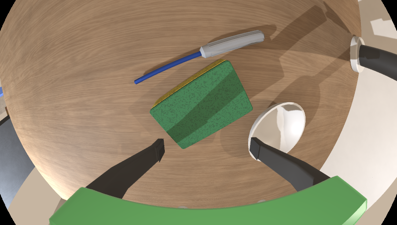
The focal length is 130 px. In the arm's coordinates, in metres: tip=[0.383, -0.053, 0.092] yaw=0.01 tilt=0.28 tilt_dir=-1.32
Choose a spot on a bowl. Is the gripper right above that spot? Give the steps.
Bowl: pixel (279, 126)
Where the gripper would land: (205, 129)
Error right in the image: about 0.125 m
Error up in the image: about -0.004 m
Image right, in the arm's axes = (cos(yaw), sin(yaw)) = (cos(0.01), sin(0.01)) = (1.000, 0.010)
Image up, in the arm's axes = (-sin(yaw), cos(yaw)) = (-0.010, 1.000)
Move = error right * image right + error up * image up = 0.125 * (1.000, 0.010) + (-0.004) * (-0.010, 1.000) = (0.125, -0.003) m
Goal = tip + move = (0.383, -0.053) + (0.125, -0.003) = (0.508, -0.056) m
Length of the move = sqrt(0.125^2 + (-0.003)^2) = 0.125 m
Lined up (within 0.02 m)? 0.125 >= 0.02, so no
